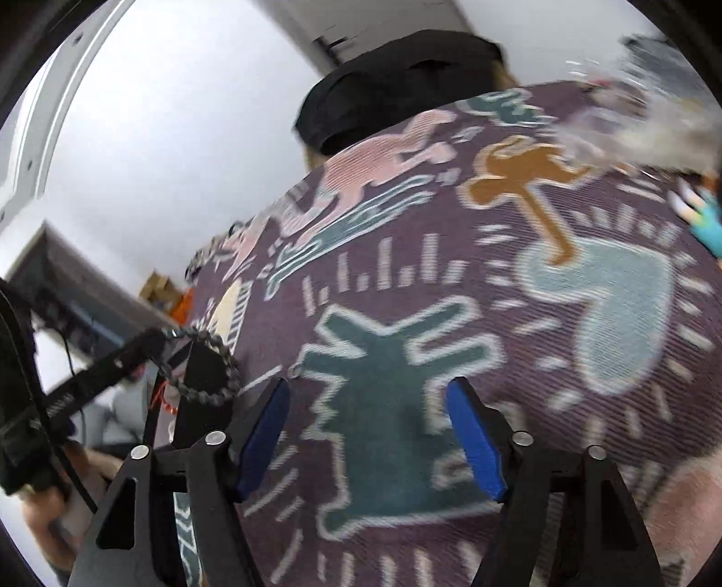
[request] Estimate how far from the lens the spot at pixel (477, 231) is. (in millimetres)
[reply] About 204 mm from the camera.
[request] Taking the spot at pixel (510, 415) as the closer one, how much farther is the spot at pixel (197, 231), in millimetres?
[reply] Close to 1718 mm.
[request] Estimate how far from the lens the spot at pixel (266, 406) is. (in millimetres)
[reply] About 93 mm from the camera.
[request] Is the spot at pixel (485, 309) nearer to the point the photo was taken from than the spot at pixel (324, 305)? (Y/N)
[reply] Y.
